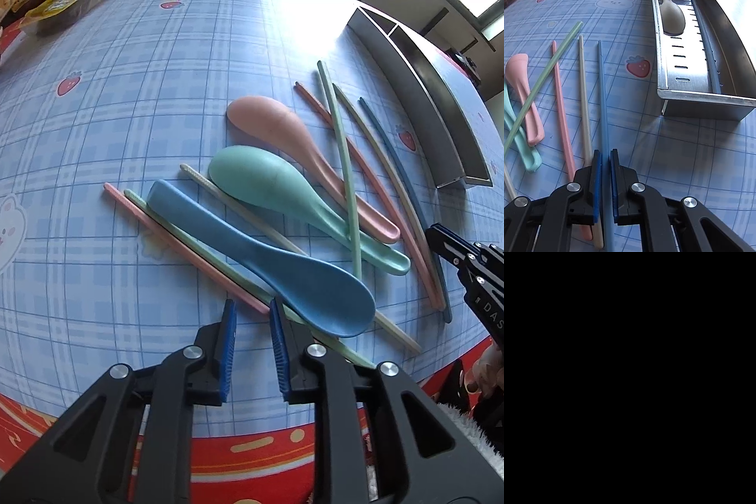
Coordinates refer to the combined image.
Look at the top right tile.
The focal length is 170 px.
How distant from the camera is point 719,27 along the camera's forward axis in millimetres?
167

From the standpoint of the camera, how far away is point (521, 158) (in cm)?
12.4

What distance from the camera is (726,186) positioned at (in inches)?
4.72

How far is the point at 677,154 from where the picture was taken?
0.436 ft

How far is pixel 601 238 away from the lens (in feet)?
0.349

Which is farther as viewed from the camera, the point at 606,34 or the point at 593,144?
the point at 606,34

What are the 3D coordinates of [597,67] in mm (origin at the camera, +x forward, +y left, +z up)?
(169, 34, 62)

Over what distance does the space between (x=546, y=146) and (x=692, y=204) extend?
4.98 inches

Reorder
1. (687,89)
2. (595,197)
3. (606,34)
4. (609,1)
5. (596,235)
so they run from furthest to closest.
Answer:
(609,1)
(606,34)
(687,89)
(596,235)
(595,197)

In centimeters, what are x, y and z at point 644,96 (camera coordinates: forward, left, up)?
(15.3, -1.3, 2.7)

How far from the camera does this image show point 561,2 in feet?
0.789

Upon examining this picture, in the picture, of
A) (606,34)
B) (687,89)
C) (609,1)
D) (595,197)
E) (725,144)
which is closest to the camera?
(595,197)

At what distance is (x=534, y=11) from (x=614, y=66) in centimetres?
24.5

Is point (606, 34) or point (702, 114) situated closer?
point (702, 114)

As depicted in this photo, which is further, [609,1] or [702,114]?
[609,1]

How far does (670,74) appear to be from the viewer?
161 mm

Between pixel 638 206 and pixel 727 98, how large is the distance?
0.090 meters

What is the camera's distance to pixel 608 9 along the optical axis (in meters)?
0.215

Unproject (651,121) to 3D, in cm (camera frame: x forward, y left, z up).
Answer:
(14.4, -1.8, 0.4)

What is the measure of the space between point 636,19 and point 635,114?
0.477ft

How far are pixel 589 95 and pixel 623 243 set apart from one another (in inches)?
5.30

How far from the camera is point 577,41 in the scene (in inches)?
7.40

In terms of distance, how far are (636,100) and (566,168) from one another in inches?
3.33
